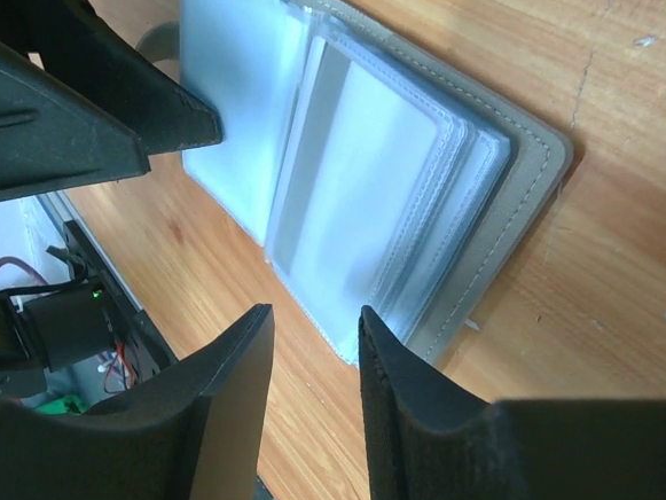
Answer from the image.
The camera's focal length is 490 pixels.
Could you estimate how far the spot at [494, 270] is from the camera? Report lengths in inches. 5.0 in.
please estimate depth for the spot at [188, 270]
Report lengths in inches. 11.6 in.
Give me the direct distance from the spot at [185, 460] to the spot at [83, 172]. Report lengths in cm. 12.3 cm.
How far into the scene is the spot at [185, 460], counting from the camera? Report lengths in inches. 2.5 in.
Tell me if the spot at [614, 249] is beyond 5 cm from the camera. Yes.
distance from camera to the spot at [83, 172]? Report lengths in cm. 15.6 cm.
